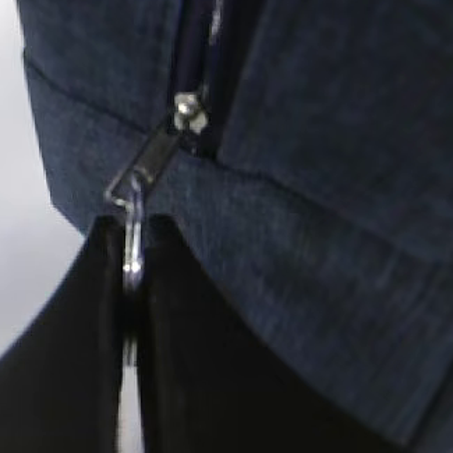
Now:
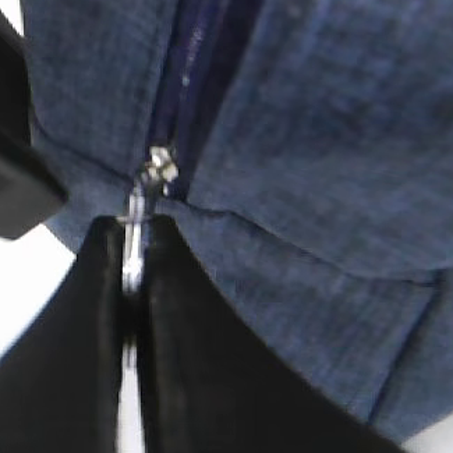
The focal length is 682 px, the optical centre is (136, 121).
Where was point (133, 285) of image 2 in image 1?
moved
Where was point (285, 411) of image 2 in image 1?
on the gripper
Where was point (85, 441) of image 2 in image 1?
on the gripper
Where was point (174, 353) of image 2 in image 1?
on the gripper
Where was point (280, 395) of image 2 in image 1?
on the gripper
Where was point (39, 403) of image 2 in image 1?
on the gripper
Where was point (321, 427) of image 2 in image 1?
on the gripper
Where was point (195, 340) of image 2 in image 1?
on the gripper
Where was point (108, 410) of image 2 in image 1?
on the gripper
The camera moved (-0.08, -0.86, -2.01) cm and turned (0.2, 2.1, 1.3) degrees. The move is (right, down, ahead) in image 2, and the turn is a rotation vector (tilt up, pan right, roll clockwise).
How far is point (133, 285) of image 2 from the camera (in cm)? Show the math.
Match in image 1: it moved, so can't triangulate
Depth: about 10.3 cm
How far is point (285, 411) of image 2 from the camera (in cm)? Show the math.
Match in image 1: it moves with the camera, so can't triangulate
Depth: about 6.6 cm
